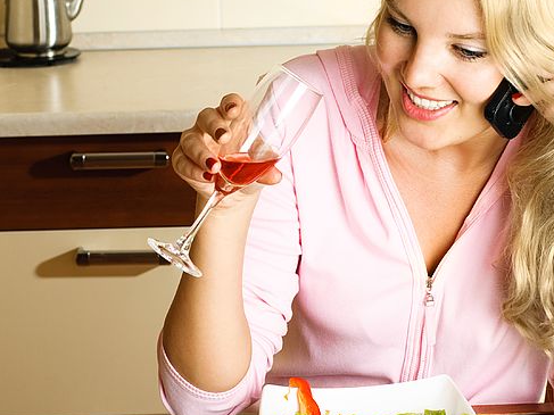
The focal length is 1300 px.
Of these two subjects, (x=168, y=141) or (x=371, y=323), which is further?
(x=168, y=141)

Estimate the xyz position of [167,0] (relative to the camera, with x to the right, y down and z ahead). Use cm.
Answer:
(-24, -46, 290)

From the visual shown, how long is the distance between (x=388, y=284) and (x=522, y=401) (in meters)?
0.22

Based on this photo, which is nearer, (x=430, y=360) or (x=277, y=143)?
(x=277, y=143)

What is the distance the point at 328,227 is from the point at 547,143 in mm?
289

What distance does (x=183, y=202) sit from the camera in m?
2.36

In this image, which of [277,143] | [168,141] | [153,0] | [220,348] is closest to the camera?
[277,143]

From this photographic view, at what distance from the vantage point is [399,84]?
144 cm

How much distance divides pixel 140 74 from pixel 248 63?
0.76 feet

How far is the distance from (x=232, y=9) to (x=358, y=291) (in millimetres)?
1429

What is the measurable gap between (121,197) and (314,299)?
815 mm

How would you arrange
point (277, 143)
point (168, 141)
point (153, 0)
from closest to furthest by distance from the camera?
1. point (277, 143)
2. point (168, 141)
3. point (153, 0)

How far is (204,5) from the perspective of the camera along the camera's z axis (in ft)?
9.52

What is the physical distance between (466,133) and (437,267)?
0.17 meters

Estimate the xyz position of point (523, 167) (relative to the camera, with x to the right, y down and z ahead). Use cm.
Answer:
(29, -5, 152)

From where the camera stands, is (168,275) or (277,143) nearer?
(277,143)

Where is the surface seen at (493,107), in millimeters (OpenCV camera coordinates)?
(244, -113, 1472)

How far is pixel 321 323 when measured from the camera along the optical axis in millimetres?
1626

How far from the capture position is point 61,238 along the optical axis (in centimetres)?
237

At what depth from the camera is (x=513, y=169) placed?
5.07ft

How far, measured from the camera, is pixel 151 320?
243cm

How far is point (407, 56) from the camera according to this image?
55.7 inches

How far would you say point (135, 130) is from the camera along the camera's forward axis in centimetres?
229
